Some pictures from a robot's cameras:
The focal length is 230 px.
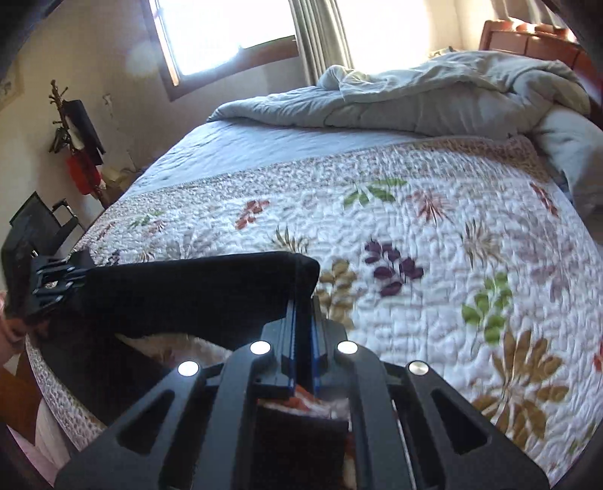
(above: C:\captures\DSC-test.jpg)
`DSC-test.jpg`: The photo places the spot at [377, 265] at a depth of 26.5 cm.
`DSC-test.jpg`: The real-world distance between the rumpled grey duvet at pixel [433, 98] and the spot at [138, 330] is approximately 75.8 cm.
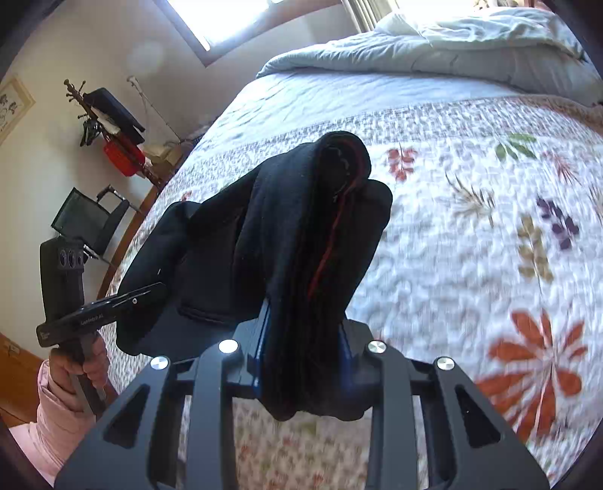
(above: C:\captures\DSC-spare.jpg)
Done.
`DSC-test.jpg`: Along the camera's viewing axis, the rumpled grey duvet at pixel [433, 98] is 42.2 cm out.
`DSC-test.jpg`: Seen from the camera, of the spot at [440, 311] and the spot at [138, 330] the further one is the spot at [138, 330].
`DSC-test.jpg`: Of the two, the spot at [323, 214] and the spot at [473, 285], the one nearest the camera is the spot at [473, 285].
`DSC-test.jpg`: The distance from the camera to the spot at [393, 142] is 51.4 cm.
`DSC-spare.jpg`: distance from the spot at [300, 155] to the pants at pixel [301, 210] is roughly 3.3 cm
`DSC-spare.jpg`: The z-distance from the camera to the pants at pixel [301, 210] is 9.4 cm.
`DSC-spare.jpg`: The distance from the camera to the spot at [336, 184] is 10.1 cm.
